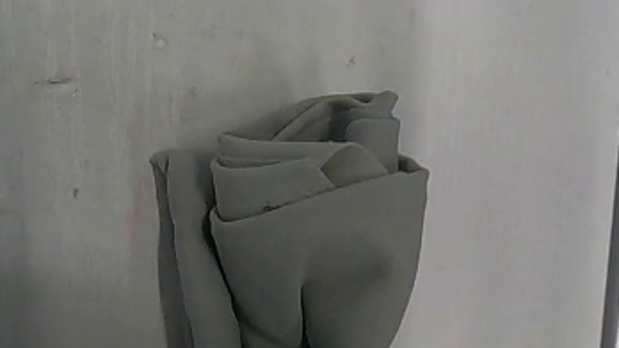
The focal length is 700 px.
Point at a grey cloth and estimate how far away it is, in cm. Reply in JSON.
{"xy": [290, 244], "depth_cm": 11.6}
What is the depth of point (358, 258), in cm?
11.9
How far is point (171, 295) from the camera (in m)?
0.130
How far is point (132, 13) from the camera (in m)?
0.117
